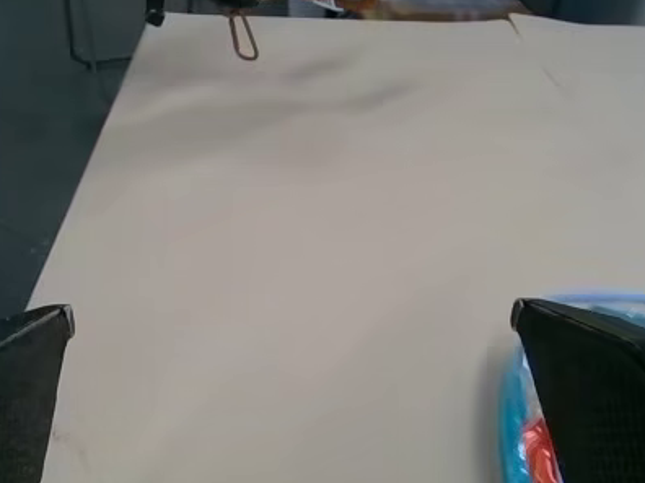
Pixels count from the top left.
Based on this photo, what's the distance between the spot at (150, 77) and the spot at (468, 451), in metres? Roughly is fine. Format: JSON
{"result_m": 0.42}

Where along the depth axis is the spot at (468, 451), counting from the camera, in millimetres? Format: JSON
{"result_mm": 276}

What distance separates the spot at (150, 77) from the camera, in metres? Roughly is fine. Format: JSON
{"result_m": 0.55}

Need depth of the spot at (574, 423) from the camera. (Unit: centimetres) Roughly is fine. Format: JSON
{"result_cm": 9}

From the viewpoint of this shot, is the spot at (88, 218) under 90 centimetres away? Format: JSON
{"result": true}

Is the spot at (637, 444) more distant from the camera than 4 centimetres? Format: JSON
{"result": true}

